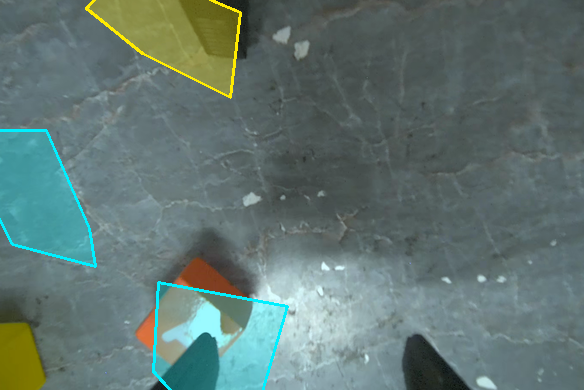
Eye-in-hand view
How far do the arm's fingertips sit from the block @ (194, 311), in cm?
4 cm, roughly.

